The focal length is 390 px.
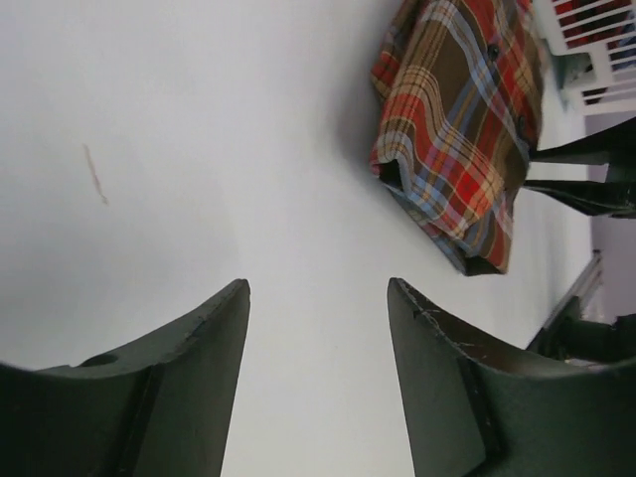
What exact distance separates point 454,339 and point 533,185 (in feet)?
1.16

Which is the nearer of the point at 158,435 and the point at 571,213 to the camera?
the point at 158,435

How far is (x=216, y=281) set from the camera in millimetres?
194

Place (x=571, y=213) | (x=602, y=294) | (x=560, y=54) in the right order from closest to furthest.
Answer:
1. (x=560, y=54)
2. (x=571, y=213)
3. (x=602, y=294)

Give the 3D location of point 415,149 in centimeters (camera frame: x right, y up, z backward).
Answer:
(6.2, 6.2, -25.4)

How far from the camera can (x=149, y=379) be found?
0.06 metres

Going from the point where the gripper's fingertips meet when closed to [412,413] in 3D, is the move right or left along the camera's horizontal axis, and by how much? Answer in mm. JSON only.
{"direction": "right", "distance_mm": 28}

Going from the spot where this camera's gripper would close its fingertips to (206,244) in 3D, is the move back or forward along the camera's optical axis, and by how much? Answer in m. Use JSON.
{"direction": "forward", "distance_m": 0.041}

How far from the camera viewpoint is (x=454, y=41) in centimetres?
26.7

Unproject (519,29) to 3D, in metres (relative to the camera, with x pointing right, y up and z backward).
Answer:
(0.174, 0.189, -0.333)

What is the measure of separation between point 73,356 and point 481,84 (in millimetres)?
314

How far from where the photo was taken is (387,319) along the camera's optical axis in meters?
0.29

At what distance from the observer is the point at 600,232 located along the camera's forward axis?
0.81m

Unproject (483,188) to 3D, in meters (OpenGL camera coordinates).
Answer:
(0.129, 0.044, -0.305)

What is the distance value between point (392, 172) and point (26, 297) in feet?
0.71

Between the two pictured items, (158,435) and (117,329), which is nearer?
(158,435)

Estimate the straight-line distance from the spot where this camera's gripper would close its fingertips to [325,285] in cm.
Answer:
9.8

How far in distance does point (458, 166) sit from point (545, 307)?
0.39 m

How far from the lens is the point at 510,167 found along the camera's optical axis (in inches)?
13.14

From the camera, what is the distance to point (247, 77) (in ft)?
0.67

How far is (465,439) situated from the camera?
70 mm

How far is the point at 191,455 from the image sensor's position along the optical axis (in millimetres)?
82

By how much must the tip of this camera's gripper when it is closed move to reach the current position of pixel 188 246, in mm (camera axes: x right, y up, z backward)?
(-63, 16, -34)

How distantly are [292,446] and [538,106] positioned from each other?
368 millimetres

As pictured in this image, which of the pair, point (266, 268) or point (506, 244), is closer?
point (266, 268)

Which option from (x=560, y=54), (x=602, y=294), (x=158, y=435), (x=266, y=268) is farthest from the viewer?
(x=602, y=294)

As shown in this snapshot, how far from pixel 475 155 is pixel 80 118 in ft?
0.85
